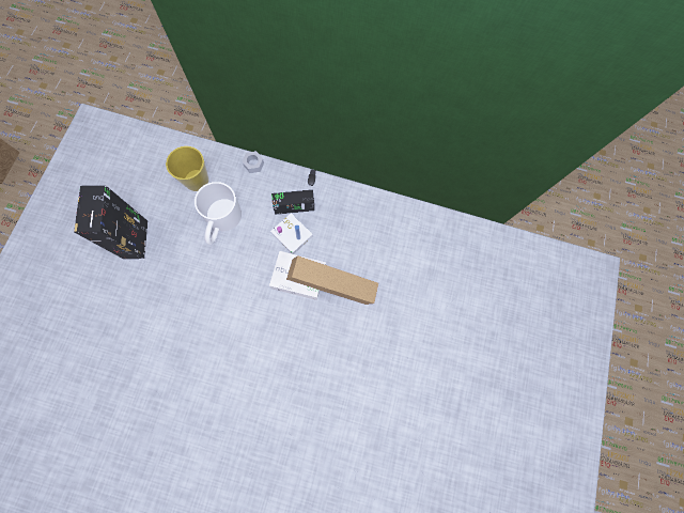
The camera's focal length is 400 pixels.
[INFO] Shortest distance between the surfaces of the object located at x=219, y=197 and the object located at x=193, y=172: 0.025 meters
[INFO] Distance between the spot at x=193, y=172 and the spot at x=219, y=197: 0.086 meters
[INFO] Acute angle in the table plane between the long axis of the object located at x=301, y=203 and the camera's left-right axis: 7 deg
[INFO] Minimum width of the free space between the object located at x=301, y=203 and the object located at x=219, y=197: 0.067 meters
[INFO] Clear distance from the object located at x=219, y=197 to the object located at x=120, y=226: 0.115 meters
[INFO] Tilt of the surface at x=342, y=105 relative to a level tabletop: 90 deg
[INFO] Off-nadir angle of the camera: 15 deg
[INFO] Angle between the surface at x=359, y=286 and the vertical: 70 deg
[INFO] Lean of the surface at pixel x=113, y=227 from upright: 0 deg
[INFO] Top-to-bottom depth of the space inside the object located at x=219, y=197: 0.072 meters
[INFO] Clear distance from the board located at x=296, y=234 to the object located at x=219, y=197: 0.070 meters
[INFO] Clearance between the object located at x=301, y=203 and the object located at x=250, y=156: 0.077 meters
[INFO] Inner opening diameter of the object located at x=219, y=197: 0.071 meters
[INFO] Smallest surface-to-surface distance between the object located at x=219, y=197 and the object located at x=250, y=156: 0.070 meters
